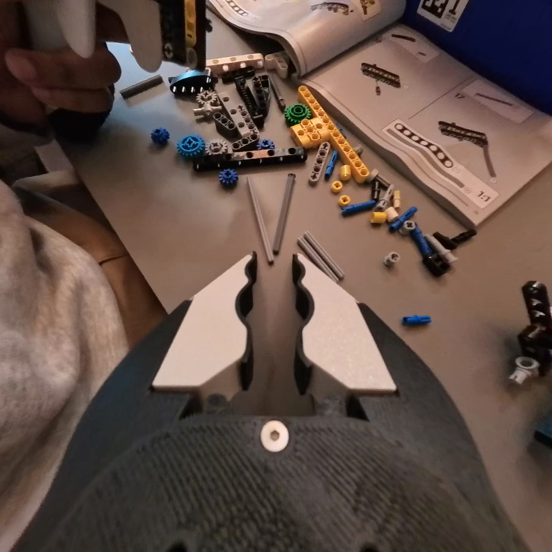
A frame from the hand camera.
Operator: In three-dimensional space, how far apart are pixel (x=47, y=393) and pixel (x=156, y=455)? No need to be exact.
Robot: approx 10 centimeters
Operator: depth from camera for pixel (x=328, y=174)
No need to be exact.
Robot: It's about 17 centimeters away.
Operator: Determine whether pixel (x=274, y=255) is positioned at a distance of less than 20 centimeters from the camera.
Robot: Yes.
